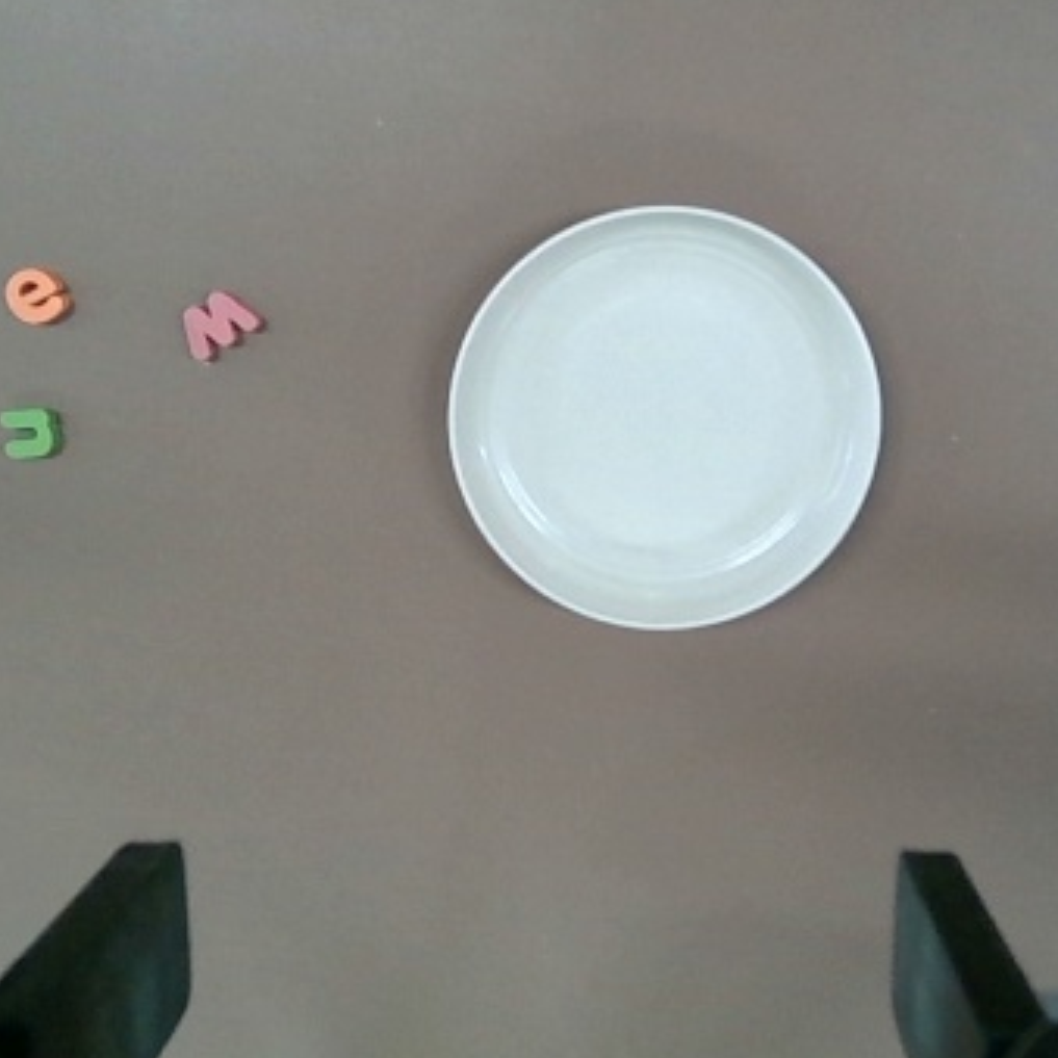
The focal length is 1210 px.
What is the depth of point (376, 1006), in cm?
64.7
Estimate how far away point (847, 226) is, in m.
0.56
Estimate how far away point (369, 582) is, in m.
0.60
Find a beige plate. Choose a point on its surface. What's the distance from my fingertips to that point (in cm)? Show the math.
Where the fingertips would meet: pixel (552, 878), depth ≈ 16.4 cm
Beige plate: pixel (666, 413), depth ≈ 57.5 cm
Forward = object depth - fingertip depth = 57.5 - 16.4 = 41.1 cm
Right of the fingertips ≈ 2.7 cm
Down from the fingertips ≈ -7.2 cm
Total distance = sqrt(forward^2 + right^2 + down^2) = sqrt(41.1^2 + 2.7^2 + (-7.2)^2) = 41.8 cm
